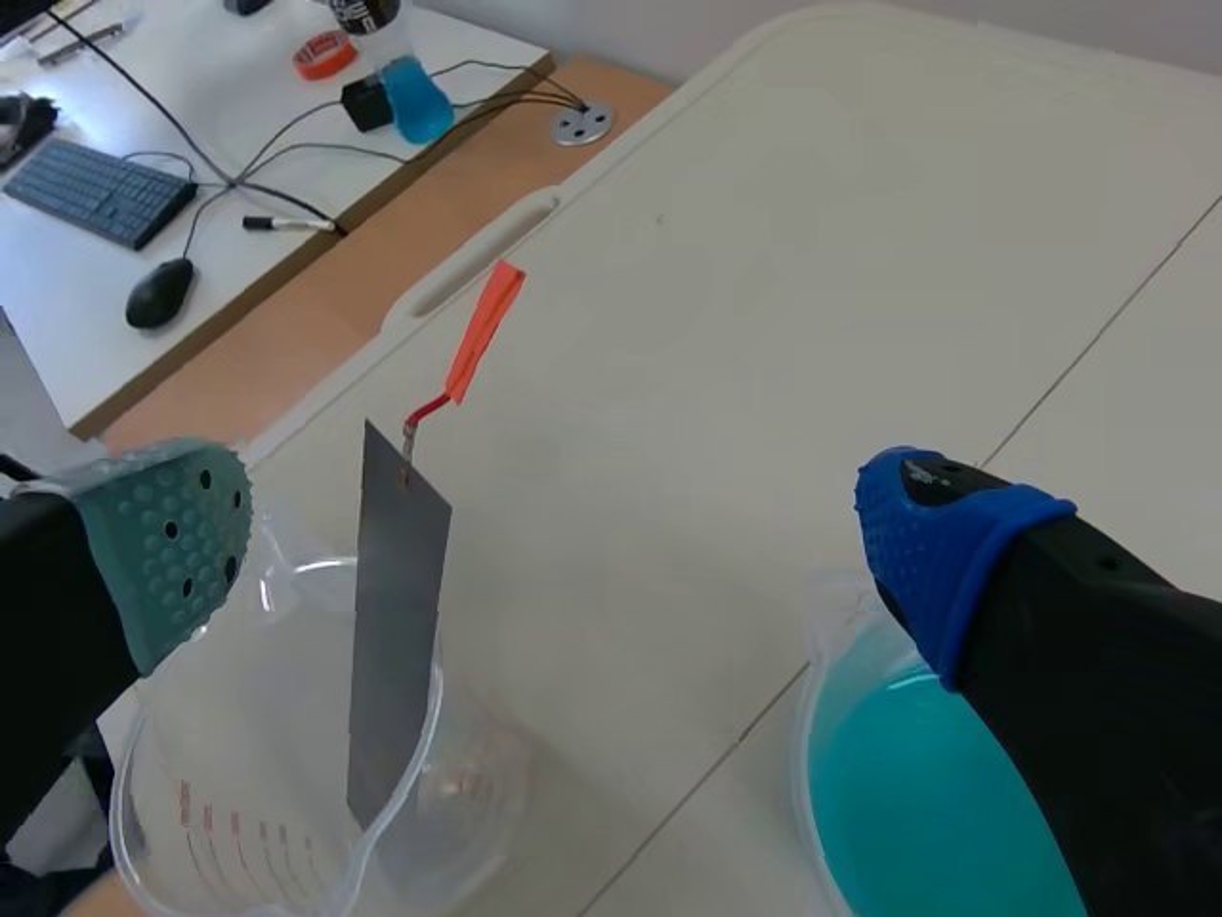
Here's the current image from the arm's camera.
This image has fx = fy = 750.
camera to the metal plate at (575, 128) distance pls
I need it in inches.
Approx. 32.2 inches
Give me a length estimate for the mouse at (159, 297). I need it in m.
Approx. 0.095 metres
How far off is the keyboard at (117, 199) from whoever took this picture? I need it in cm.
Approx. 96.9 centimetres
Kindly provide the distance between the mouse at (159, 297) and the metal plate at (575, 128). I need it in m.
Approx. 0.492 metres
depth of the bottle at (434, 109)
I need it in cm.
Approx. 86.0 centimetres
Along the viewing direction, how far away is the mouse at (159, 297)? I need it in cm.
Approx. 81.0 centimetres
